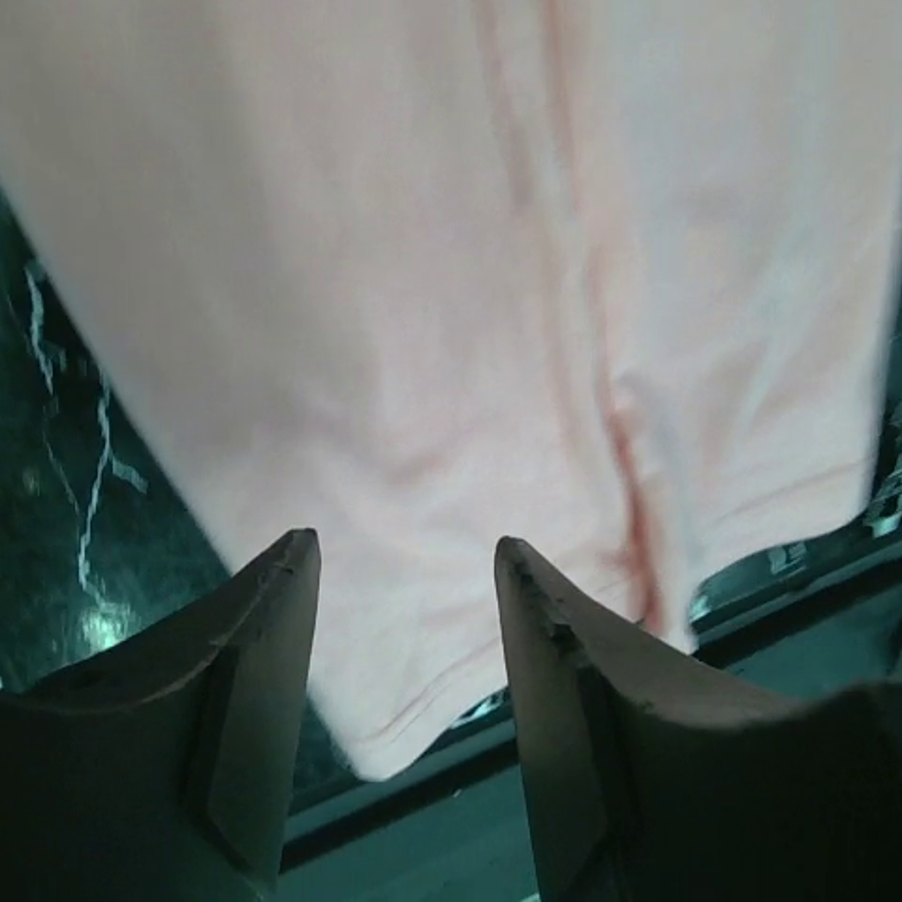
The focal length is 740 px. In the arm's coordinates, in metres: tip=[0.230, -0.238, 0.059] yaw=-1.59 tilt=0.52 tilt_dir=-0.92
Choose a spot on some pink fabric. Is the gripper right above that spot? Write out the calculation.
Pink fabric: at (427, 280)
Where the gripper would land: (328, 438)
Error right in the image ≈ 0.025 m
Error up in the image ≈ 0.038 m
Image right, in the arm's axes = (cos(yaw), sin(yaw)) = (cos(-1.59), sin(-1.59)) = (-0.019, -1.000)
Image up, in the arm's axes = (-sin(yaw), cos(yaw)) = (1.000, -0.019)
Move = error right × image right + error up × image up = 0.025 × (-0.019, -1.000) + 0.038 × (1.000, -0.019) = (0.038, -0.026) m
New position = tip + move = (0.230, -0.238) + (0.038, -0.026) = (0.268, -0.264) m
Length of the move = √(0.038² + (-0.026)²) = 0.046 m
Lined up (within 0.02 m)? 0.046 ≥ 0.02, so no
